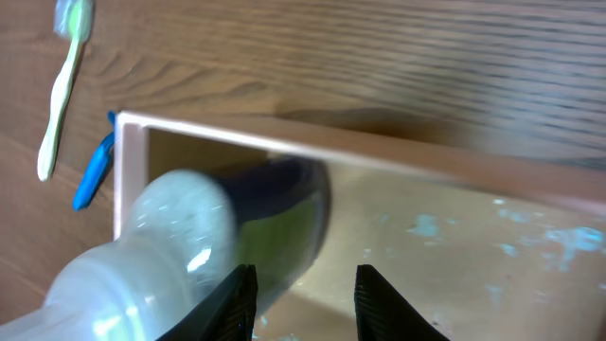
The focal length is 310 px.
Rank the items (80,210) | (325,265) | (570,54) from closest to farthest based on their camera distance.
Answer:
(570,54)
(325,265)
(80,210)

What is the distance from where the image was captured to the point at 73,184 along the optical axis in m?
0.310

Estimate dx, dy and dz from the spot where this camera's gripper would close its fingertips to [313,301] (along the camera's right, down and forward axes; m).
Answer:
(0.009, 0.052, 0.106)

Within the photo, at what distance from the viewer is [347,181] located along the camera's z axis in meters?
0.181

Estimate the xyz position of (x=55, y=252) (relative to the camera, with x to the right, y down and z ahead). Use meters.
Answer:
(-0.275, 0.093, 0.342)

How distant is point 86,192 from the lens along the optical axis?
0.283 meters

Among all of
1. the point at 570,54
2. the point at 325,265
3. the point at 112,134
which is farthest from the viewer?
the point at 112,134

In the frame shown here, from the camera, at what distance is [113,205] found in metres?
0.285

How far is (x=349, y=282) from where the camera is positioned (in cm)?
18.8

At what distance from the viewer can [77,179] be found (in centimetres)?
30.6

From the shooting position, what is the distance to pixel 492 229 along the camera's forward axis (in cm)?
15.1

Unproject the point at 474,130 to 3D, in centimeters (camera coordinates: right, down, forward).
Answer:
(8.6, -1.9, 14.9)

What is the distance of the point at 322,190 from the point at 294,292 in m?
0.075

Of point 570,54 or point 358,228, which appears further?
point 358,228

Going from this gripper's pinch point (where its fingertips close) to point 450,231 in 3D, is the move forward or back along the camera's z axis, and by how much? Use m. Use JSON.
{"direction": "forward", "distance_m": 0.065}

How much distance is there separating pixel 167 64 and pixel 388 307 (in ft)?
0.770

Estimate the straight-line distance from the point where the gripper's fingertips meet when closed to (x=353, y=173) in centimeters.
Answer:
9.5

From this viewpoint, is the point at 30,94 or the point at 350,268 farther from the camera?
the point at 30,94

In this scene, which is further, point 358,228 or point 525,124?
point 358,228

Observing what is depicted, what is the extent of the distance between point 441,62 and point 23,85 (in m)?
0.413

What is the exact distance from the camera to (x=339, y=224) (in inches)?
7.35

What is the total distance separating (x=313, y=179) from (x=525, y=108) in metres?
0.109

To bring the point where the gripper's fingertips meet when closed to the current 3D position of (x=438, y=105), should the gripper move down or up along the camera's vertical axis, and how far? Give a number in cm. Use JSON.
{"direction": "up", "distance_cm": 6.7}

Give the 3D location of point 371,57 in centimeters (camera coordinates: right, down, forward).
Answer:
(3.9, -6.1, 16.7)

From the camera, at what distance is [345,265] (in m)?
0.188

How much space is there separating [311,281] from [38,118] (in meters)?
0.338

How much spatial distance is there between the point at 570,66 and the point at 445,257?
104 mm
